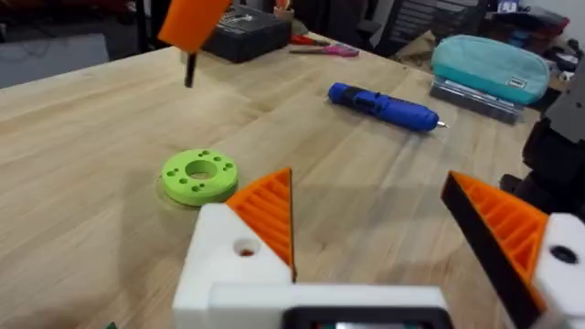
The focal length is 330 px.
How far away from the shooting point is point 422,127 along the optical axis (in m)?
0.60

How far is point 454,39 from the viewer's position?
770 mm

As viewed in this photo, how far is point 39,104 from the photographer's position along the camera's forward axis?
1.585 feet

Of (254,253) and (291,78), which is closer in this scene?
(254,253)

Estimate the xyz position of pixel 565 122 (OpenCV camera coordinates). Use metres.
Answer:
(0.263, -0.043, 0.317)

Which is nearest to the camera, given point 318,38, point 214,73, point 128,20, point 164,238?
point 164,238

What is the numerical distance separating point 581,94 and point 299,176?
0.30 metres

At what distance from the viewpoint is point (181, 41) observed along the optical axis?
0.16 metres

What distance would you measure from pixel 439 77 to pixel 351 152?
0.41 metres

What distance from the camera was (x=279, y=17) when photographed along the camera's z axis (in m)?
0.84

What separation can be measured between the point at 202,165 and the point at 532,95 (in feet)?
2.29

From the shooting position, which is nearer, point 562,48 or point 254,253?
point 254,253

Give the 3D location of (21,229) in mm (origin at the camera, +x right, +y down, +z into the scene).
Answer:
(-256, 59, 317)

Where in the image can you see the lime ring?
[198,175]

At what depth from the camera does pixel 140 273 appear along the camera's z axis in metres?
0.30

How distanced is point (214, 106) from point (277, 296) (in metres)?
0.50

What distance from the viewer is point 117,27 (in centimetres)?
307.4

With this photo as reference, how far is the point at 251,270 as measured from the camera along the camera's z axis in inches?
4.73

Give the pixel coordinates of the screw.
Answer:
(189, 68)
